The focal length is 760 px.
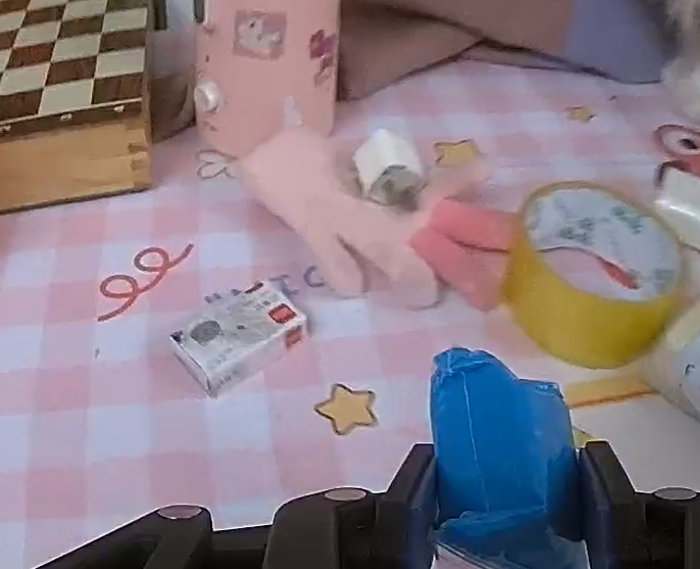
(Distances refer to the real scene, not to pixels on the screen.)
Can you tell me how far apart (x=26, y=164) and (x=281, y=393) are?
195mm

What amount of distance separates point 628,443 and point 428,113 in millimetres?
268

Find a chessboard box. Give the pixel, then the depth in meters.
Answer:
[42, 74], 0.423 meters

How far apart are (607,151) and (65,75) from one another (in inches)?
13.67

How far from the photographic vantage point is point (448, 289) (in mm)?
376

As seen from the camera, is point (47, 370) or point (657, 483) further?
point (47, 370)

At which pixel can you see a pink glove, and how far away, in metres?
[333,217], 0.392 metres

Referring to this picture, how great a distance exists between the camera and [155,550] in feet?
0.29

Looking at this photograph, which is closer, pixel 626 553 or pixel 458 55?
pixel 626 553

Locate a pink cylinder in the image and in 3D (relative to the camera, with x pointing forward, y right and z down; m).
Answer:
(266, 2), at (0.376, -0.048, -0.144)

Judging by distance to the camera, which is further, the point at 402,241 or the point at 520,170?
the point at 520,170

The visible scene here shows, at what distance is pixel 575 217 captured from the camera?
0.39m

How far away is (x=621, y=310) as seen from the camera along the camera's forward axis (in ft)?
1.04

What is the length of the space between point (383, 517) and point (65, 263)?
319 mm

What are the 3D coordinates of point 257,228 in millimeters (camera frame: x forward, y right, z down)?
(403, -50, -29)

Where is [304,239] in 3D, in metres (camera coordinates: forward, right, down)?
(0.378, -0.023, -0.022)

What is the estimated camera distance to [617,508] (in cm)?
9.9

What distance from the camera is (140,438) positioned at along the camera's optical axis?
307 mm

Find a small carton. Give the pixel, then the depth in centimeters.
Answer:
(238, 336), 32.9 centimeters

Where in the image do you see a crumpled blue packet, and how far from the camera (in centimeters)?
(501, 452), 13.5 centimeters

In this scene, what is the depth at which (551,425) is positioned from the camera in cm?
14.0

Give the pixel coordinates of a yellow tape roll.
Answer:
(593, 273)

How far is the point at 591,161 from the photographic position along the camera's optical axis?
464 mm
